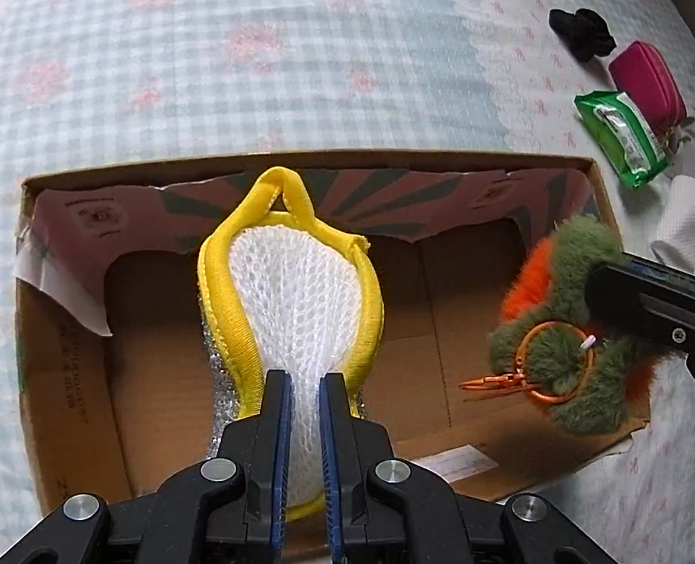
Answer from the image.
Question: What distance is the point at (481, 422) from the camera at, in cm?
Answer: Its depth is about 26.7 cm.

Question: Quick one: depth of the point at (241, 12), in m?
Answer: The point at (241, 12) sits about 0.305 m away.

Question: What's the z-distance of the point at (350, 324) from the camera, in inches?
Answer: Roughly 5.2 in from the viewpoint.

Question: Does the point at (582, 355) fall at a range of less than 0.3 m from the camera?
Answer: yes

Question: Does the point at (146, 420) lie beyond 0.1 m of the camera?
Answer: yes

